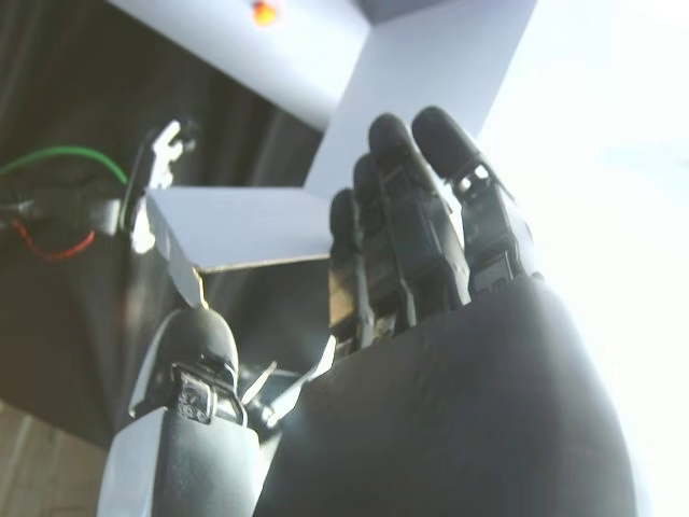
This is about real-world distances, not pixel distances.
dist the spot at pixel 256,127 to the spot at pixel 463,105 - 72.2 cm.
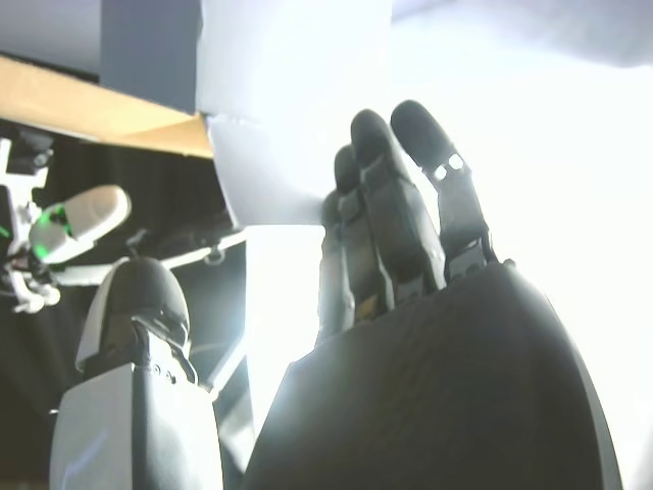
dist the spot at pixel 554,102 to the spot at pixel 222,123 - 25.5 cm.
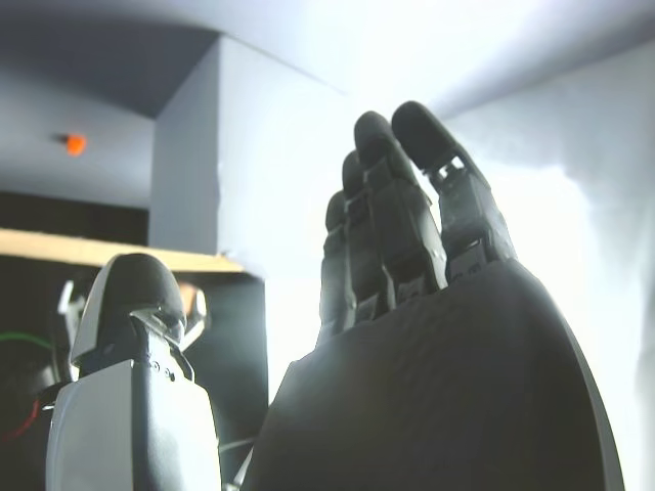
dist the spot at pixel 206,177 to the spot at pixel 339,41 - 14.9 cm.
